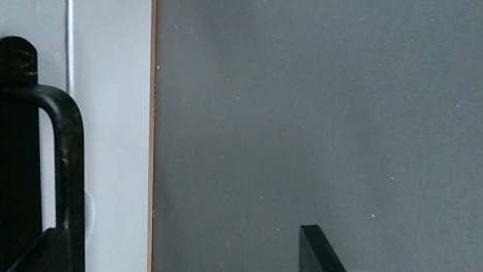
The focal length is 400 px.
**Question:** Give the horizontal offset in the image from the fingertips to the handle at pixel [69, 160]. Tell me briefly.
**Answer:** 1.9 inches left, approximately.

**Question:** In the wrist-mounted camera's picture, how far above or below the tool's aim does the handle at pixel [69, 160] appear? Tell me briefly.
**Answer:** Nudge it 1.5 inches up.

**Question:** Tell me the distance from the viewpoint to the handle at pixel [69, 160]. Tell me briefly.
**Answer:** Maybe 6.4 inches.

